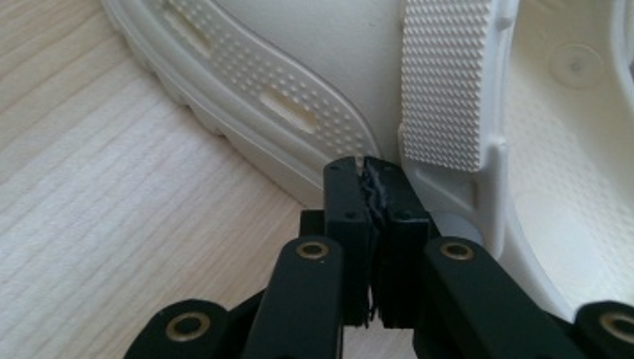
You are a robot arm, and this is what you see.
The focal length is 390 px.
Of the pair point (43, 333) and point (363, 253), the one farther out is point (43, 333).
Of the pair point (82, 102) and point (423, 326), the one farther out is point (82, 102).
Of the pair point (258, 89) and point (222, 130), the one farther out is point (222, 130).
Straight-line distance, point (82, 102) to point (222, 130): 2 inches.
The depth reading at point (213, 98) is 5 inches.
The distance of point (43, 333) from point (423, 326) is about 4 inches.
